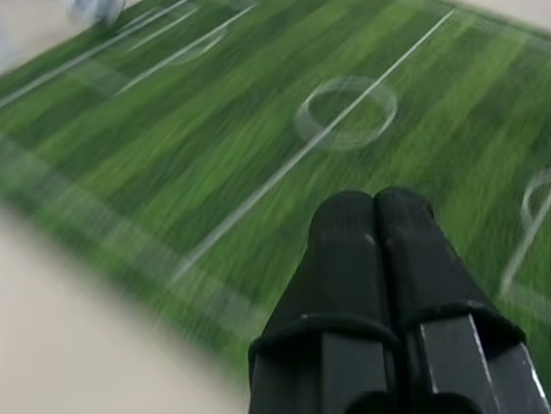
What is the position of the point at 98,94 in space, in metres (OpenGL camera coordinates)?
(-0.065, 0.042, -0.213)

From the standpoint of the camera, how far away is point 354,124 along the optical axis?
195mm

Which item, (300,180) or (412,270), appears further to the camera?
(300,180)

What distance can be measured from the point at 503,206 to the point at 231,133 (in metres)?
0.09

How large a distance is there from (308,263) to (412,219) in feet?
0.06

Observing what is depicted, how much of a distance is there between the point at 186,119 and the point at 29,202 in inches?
2.25

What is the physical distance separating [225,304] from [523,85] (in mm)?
142

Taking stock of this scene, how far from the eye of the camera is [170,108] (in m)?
0.20

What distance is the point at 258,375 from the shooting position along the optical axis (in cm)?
6.3

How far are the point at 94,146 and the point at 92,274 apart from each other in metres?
0.06

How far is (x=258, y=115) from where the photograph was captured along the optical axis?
0.655ft

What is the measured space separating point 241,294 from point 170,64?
0.372 ft

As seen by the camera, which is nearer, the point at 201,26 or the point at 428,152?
the point at 428,152

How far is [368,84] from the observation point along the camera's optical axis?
0.21 metres

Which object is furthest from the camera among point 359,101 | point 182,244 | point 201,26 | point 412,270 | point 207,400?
point 201,26

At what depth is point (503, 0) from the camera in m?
0.25

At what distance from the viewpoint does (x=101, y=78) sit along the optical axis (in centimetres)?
21.9

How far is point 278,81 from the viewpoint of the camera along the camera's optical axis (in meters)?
0.21

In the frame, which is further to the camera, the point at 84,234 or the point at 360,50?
the point at 360,50

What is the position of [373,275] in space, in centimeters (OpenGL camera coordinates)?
(1.2, -0.9, -7.0)

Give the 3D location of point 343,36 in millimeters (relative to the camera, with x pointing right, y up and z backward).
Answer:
(29, 73, -234)

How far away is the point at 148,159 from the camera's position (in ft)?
0.61

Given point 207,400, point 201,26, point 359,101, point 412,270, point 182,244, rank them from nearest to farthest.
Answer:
point 412,270
point 207,400
point 182,244
point 359,101
point 201,26
